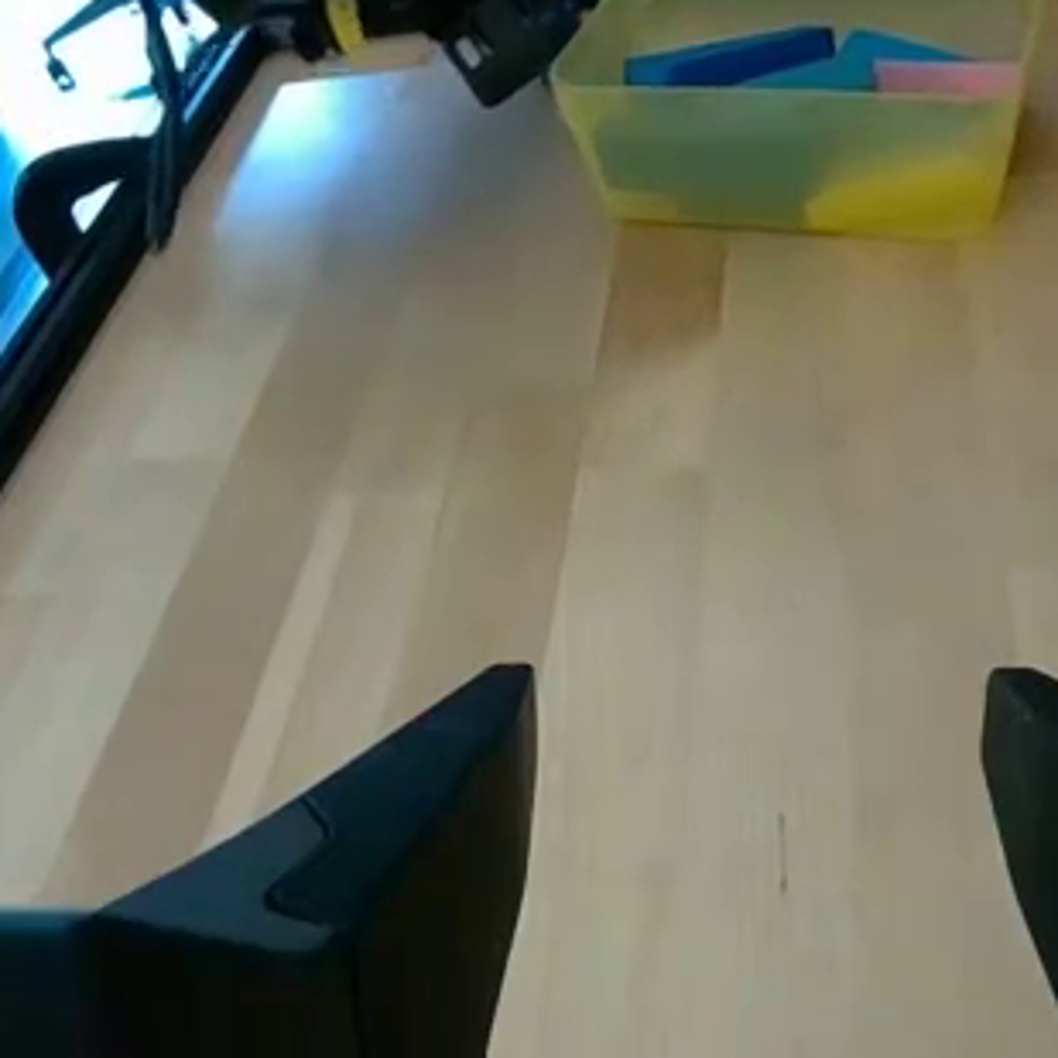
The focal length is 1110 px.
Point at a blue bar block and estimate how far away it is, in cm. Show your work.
Location: (772, 56)
Endpoints: (627, 80), (833, 43)
Apparent size = √((833 - 627)² + (80 - 43)²) = 209 px
Real size ≈ 8.7 cm
Distance from the camera = focal length × real size / apparent size = 1110 × 8.7 / 209 = 46.2 cm
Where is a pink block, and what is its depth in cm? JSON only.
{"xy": [984, 80], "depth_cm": 41.5}
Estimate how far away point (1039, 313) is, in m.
0.400
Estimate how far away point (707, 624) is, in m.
0.339
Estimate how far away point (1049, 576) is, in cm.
32.8
